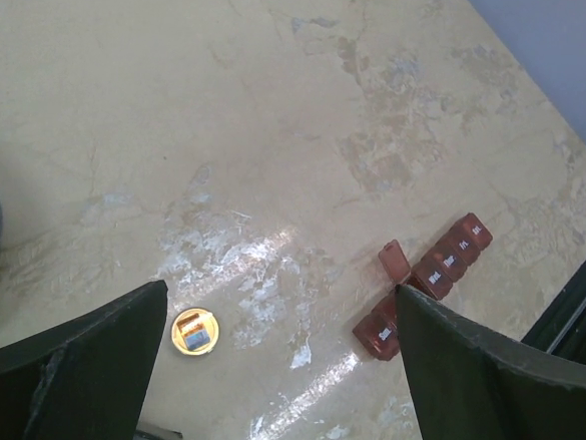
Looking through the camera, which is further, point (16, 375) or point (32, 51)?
point (32, 51)

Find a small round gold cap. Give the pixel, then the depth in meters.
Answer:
(195, 332), 0.306 meters

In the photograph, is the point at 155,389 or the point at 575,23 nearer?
the point at 155,389

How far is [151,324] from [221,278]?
212 millimetres

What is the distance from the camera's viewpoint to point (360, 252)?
15.56 inches

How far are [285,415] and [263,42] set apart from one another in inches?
15.42

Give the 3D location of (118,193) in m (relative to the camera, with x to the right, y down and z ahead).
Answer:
(-0.151, -0.022, 0.340)

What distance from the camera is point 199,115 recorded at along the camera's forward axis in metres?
0.39

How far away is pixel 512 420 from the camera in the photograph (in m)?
0.07

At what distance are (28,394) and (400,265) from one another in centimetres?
33.7

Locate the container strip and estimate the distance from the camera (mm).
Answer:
(430,283), 379 mm

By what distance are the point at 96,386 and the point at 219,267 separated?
0.821ft

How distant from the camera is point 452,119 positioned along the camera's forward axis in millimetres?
508

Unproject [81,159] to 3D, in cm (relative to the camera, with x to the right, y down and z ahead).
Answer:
(-18.3, -5.2, 34.1)

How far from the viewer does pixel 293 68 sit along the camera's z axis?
1.488ft

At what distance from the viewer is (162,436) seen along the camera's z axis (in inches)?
9.92

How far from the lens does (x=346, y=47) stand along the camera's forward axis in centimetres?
49.4

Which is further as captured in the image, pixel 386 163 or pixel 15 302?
pixel 386 163

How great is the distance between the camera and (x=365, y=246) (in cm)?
39.9
